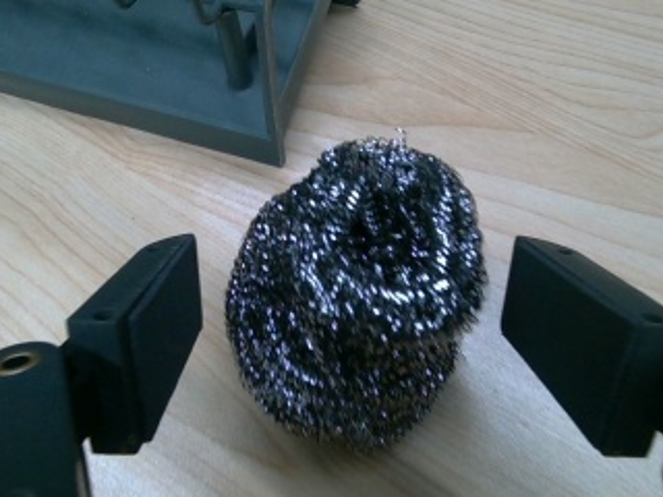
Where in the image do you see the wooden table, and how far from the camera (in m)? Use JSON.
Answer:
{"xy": [603, 125], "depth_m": 0.163}

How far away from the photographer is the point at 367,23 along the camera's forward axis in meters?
0.190

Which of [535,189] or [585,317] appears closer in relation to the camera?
[585,317]

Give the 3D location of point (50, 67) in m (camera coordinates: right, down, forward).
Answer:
(-0.103, -0.067, 0.161)

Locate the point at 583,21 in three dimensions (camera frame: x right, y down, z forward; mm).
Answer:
(104, -94, 188)

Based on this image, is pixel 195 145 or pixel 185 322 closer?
pixel 185 322

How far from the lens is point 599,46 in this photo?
7.15 inches

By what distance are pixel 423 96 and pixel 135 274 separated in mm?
131

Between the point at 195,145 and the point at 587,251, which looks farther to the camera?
the point at 195,145

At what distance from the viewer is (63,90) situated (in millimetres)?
160

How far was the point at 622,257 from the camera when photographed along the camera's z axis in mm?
139

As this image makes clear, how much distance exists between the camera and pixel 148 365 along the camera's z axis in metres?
0.071

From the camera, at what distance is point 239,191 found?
0.498 feet

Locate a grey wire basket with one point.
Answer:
[189, 83]

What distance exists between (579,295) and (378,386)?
3.9 centimetres

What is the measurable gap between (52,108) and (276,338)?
0.147 metres

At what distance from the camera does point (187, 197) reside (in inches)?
5.95

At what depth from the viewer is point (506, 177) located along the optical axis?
15.3 centimetres

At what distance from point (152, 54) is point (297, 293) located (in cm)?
12.0
